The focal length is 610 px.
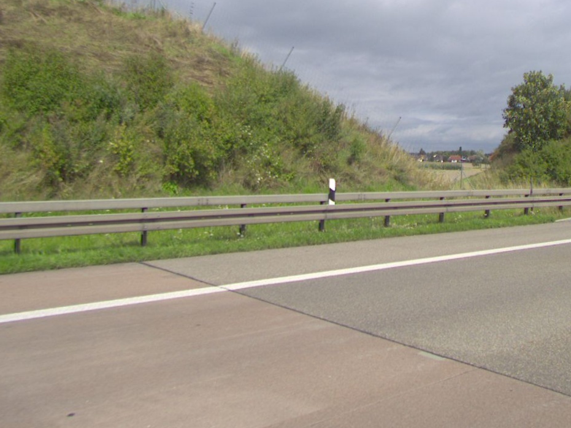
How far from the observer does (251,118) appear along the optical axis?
18198 millimetres

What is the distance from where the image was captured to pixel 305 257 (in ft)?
34.3

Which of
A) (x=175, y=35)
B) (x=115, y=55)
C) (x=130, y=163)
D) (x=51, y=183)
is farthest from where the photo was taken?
(x=175, y=35)

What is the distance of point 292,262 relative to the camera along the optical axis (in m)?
9.92

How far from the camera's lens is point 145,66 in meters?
17.8

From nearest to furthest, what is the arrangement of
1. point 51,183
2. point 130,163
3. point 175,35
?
1. point 51,183
2. point 130,163
3. point 175,35

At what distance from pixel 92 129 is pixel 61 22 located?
7843 mm

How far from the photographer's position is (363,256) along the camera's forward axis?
34.9ft

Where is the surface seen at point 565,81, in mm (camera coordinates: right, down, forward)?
(23703, -10716, 48541)

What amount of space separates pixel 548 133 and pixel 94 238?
152ft

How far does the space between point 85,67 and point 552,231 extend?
12728mm

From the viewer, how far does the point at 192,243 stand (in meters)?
11.7

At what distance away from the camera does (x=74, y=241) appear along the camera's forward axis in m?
12.5

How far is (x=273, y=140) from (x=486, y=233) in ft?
23.2

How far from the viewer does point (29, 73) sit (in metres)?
15.7

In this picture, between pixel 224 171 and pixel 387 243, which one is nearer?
pixel 387 243

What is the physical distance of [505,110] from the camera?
51.9 metres

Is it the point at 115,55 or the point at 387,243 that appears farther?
the point at 115,55

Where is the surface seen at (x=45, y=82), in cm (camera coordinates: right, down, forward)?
(-580, -311, 1552)

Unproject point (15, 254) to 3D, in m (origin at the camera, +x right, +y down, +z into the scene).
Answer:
(-4.08, 0.58, 9.96)

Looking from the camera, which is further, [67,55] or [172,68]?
[172,68]

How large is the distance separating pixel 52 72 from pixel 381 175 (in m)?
10.4

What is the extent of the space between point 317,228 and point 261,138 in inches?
225
